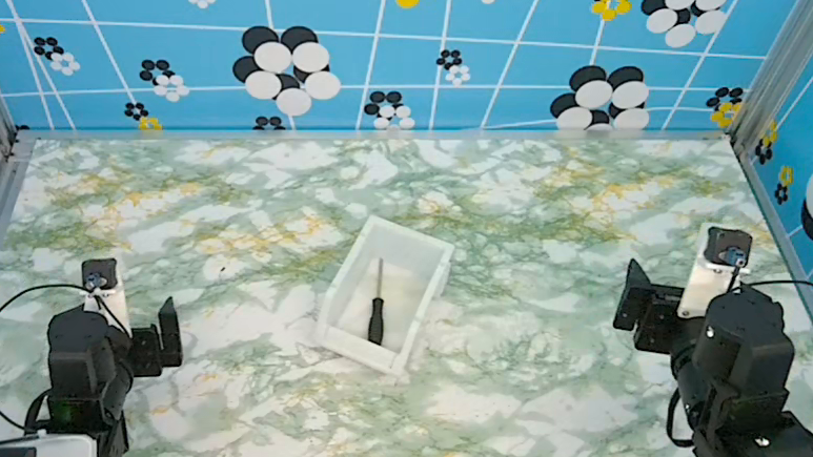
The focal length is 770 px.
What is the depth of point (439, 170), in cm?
118.5
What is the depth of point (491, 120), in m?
1.25
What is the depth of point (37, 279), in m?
1.05
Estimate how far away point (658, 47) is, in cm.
113.6
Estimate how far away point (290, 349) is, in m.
0.99
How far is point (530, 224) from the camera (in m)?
1.11
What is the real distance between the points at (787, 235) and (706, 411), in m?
0.62
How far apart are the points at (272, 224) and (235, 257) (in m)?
0.08
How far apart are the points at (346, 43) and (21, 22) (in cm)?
46.7
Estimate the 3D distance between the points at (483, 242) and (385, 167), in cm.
19.7
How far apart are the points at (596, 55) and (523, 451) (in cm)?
59.3
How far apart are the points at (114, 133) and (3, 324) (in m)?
0.36
